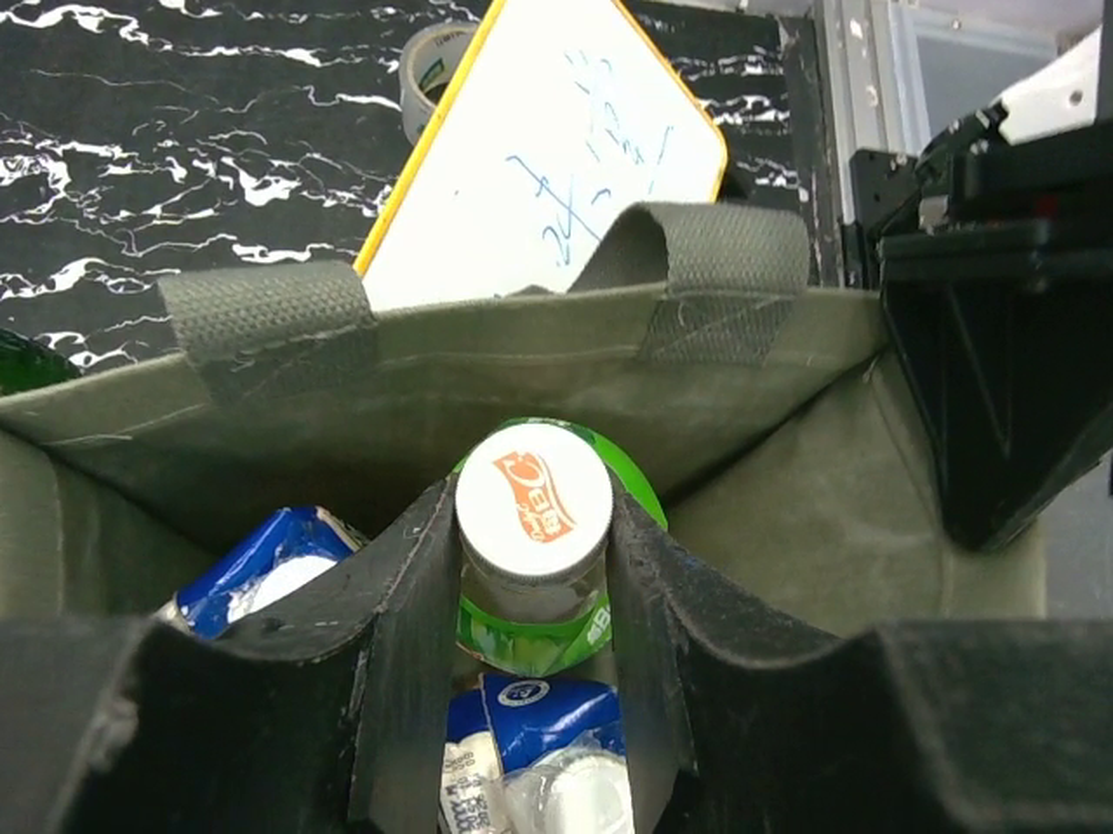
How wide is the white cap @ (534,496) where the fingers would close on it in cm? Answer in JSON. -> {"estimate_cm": 3}
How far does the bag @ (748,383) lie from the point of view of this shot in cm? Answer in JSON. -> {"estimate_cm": 22}
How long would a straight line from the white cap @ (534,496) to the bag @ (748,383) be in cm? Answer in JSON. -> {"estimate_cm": 11}
